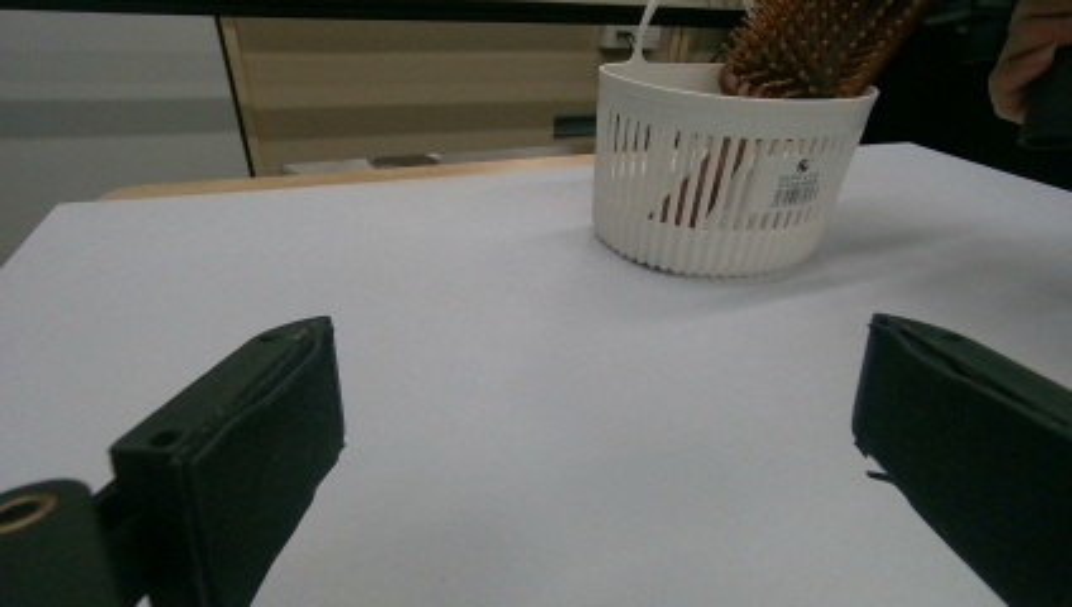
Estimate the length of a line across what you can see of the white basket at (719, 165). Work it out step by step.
True size ≈ 13.7 cm
Edge pixels: (598, 149), (837, 192)
Apparent size = √((837 - 598)² + (192 - 149)²) = 243 px
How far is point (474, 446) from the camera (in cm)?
19.9
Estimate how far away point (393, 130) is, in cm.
142.2
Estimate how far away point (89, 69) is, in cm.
109.0
